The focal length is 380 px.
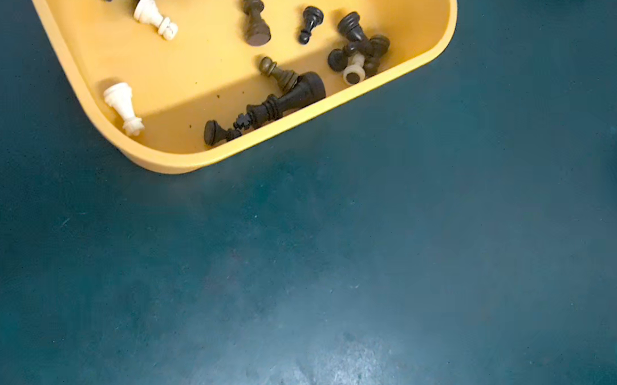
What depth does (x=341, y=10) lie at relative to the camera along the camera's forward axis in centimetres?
30.9

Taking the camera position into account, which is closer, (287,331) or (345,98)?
(345,98)

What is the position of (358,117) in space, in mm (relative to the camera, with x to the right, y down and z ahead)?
(35, -53, 301)

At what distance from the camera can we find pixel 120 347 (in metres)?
0.202

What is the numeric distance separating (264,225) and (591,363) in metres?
0.300

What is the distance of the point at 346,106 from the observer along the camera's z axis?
0.298 m

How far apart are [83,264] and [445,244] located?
256 millimetres

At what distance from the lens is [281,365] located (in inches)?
9.40

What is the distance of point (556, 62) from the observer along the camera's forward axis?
406 millimetres

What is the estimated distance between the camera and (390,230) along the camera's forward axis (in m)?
0.293

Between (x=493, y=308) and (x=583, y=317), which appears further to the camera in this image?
(x=583, y=317)

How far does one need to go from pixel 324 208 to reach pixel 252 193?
53 mm

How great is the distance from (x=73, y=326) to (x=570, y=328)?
1.237 ft

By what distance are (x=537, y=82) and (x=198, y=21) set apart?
12.25 inches

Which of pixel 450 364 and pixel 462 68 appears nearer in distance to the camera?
pixel 450 364

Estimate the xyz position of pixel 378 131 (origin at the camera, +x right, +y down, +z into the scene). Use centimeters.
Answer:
(5.1, -4.3, 30.6)

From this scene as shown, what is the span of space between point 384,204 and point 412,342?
3.72 inches

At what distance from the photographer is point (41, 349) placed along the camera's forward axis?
0.185m

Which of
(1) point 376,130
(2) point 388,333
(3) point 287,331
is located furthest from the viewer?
(1) point 376,130

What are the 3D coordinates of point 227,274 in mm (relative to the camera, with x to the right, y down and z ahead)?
(-53, 49, 236)

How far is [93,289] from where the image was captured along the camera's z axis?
7.94 inches

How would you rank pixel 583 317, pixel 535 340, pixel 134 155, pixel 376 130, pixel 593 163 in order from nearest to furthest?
pixel 134 155
pixel 376 130
pixel 535 340
pixel 583 317
pixel 593 163

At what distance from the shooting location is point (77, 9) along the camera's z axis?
0.740ft
